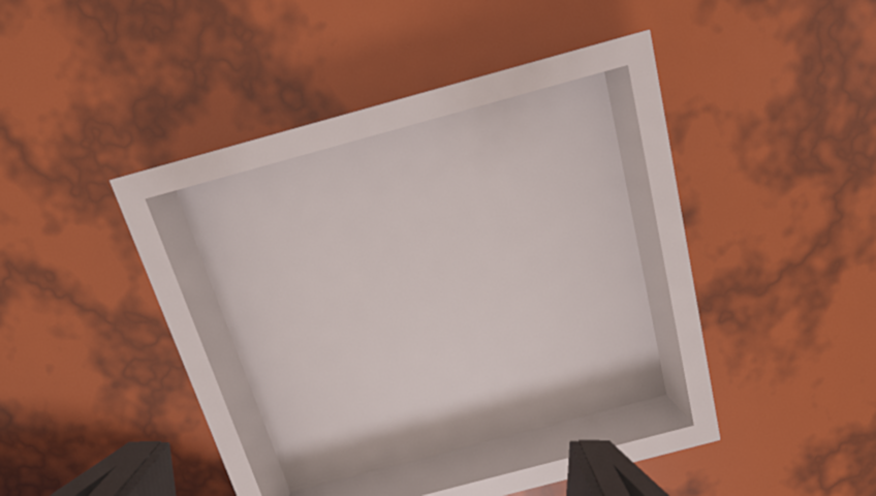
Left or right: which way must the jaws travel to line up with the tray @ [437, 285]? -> Right
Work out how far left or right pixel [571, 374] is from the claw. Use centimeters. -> 5.5 centimeters to the right
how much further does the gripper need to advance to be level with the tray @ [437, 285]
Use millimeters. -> 81 millimeters
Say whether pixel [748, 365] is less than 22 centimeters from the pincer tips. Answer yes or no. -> Yes
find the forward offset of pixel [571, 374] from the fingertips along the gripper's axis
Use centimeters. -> 8.1 centimeters
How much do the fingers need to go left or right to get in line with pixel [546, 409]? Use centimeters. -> 4.7 centimeters to the right
